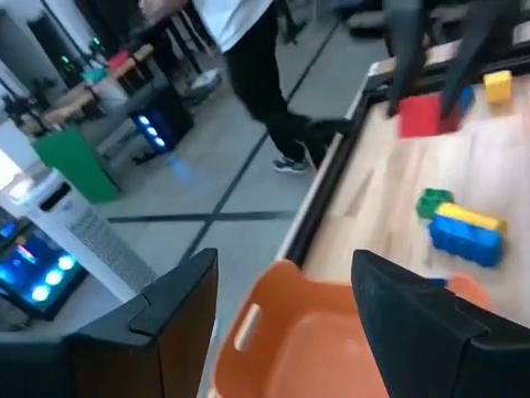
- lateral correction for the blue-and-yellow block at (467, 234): right
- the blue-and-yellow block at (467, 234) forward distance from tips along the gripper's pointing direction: 21.9 cm
